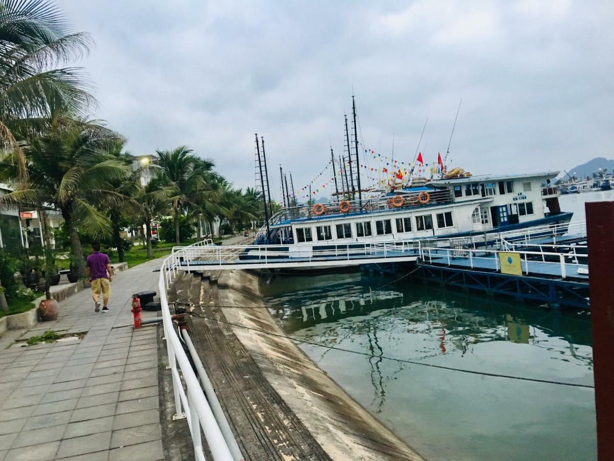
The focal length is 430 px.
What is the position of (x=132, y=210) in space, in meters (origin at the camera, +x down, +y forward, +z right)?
(-1.04, 22.92, -9.26)

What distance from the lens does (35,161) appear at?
54.9 ft

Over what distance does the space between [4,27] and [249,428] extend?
10.7m

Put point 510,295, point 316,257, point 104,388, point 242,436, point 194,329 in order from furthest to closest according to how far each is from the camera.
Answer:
1. point 316,257
2. point 510,295
3. point 194,329
4. point 104,388
5. point 242,436

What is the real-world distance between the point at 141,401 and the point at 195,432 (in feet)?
9.18

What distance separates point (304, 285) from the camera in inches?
930

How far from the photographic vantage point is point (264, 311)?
17406mm

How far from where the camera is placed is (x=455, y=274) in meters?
19.4

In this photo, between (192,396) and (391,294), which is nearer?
(192,396)

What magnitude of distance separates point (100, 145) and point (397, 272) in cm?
1592

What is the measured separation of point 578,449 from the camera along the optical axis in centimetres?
692

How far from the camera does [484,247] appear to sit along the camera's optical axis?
75.0ft

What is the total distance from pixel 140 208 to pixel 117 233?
22.3ft

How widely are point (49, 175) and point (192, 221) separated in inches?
1241

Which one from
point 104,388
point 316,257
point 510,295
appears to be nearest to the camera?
point 104,388

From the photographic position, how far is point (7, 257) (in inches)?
494

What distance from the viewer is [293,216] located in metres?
26.9

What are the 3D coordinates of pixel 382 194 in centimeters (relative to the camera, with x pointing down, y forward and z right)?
(-286, 3434, 603)

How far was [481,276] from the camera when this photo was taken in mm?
19031

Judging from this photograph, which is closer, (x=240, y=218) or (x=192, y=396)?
(x=192, y=396)

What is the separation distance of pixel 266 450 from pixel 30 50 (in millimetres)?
11093

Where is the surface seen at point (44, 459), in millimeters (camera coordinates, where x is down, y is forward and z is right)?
(2340, 4430, -2691)

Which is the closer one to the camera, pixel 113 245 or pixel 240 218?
pixel 113 245
